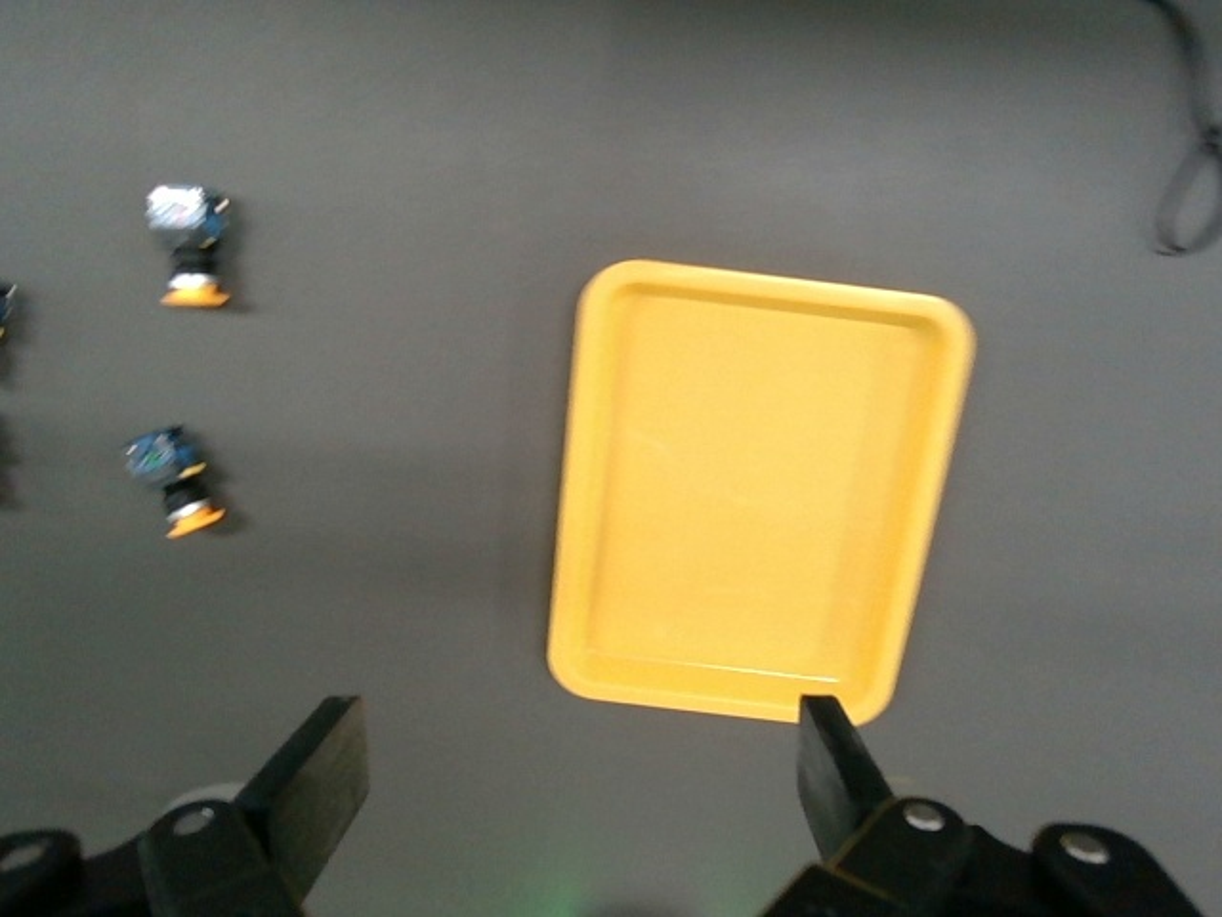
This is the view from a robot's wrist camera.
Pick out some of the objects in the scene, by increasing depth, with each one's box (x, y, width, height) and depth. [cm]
1. small toy figure: [145, 185, 84, 123]; 49.8 cm
2. small toy figure: [126, 426, 99, 113]; 54.2 cm
3. yellow plastic tray: [548, 262, 426, 460]; 54.9 cm

